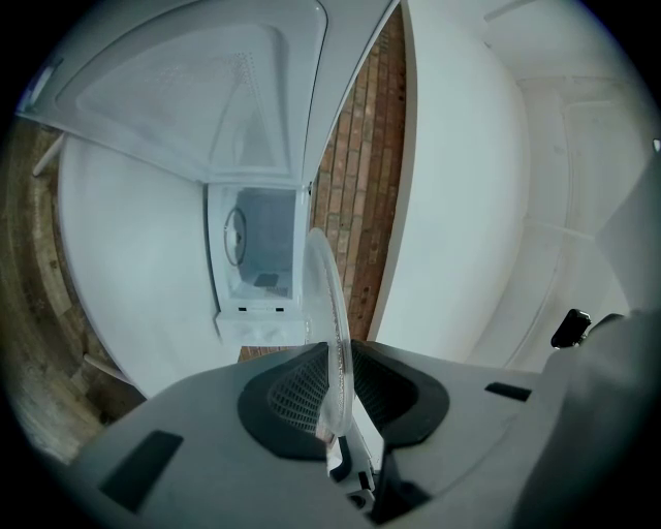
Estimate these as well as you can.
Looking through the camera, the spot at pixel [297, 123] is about 11.8 cm away.
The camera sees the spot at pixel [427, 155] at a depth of 55.2 cm.
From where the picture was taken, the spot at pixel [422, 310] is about 84.8 cm away.
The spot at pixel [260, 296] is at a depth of 38.6 cm.
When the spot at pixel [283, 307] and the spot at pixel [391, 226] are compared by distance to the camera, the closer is the spot at pixel [283, 307].
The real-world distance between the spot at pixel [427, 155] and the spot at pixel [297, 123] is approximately 71.3 cm.
